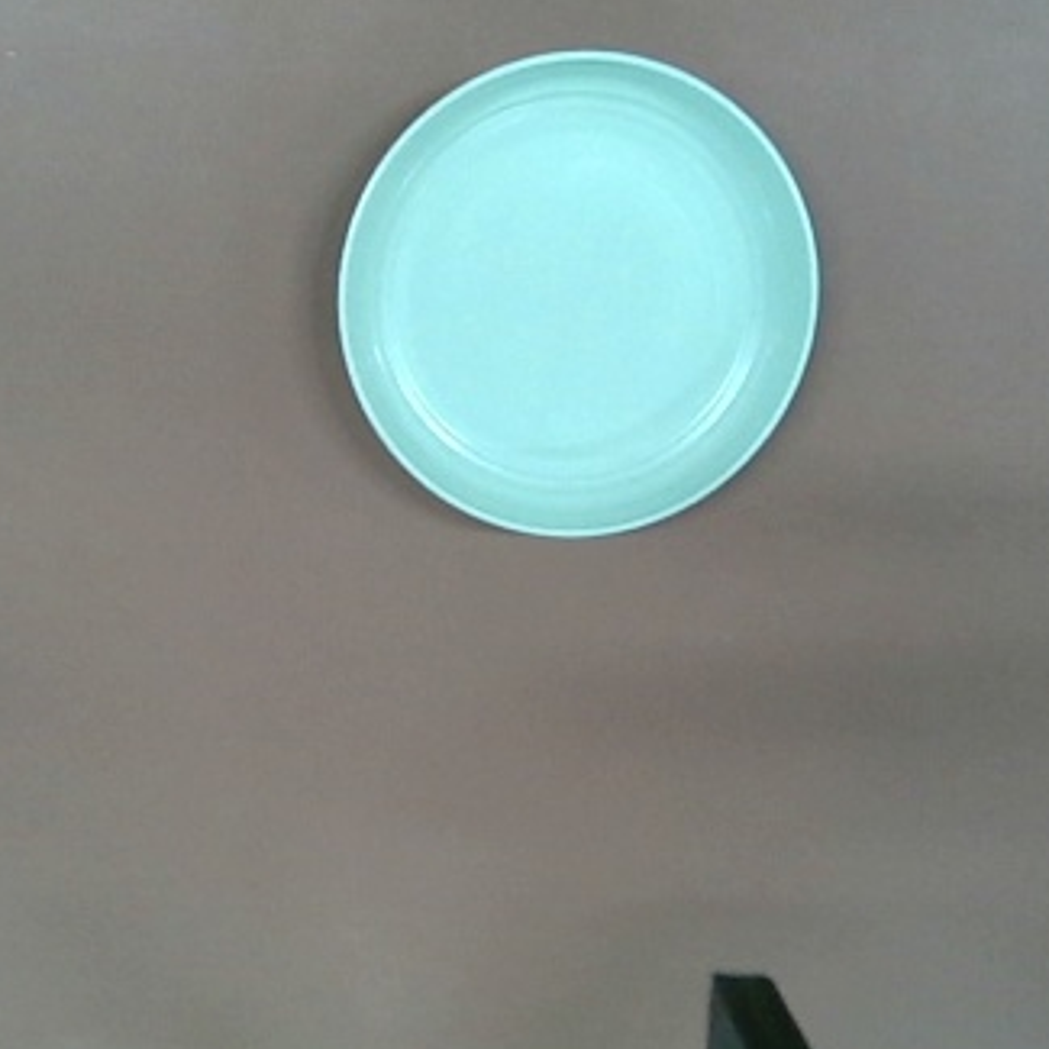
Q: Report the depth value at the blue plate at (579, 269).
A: ~53.3 cm
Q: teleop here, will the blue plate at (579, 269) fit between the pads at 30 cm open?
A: Yes
